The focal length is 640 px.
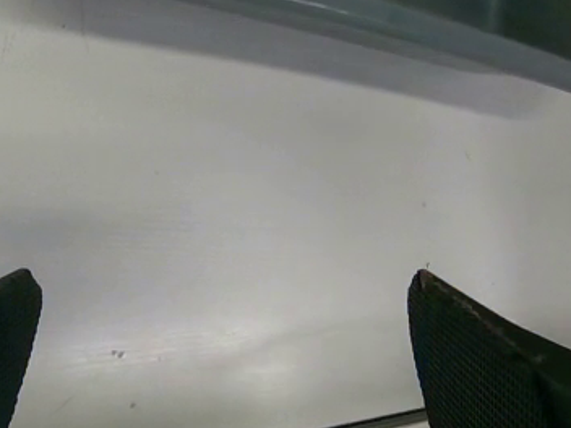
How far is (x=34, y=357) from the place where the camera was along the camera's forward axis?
0.39 metres

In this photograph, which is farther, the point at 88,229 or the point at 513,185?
the point at 513,185

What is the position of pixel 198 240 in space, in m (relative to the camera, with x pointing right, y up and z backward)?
(-0.062, -0.019, -0.447)

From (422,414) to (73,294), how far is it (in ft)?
1.23

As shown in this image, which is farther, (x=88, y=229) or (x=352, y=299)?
(x=352, y=299)

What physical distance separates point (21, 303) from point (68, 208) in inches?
10.51

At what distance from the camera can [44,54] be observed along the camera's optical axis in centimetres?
36.6

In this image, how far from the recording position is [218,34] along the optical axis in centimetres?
43.6

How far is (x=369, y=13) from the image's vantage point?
0.33 meters

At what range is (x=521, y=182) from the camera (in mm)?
675

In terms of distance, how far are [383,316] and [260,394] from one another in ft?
0.45

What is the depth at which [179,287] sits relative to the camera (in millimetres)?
442

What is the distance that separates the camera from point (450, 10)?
56.7cm

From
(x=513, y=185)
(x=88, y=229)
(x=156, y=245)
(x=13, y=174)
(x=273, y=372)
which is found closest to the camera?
(x=13, y=174)

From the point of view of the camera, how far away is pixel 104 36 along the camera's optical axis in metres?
0.39

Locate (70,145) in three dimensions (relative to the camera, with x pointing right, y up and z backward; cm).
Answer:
(-13.2, 4.2, -38.3)

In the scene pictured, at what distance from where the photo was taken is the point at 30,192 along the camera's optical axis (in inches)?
14.63

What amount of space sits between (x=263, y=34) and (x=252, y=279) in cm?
18.0

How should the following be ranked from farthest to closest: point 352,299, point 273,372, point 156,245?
point 352,299 > point 273,372 > point 156,245

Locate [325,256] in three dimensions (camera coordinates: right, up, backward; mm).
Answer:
(31, -35, -521)

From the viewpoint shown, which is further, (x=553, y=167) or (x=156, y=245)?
(x=553, y=167)

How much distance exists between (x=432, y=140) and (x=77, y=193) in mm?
330

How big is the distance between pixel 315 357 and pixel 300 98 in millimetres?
211
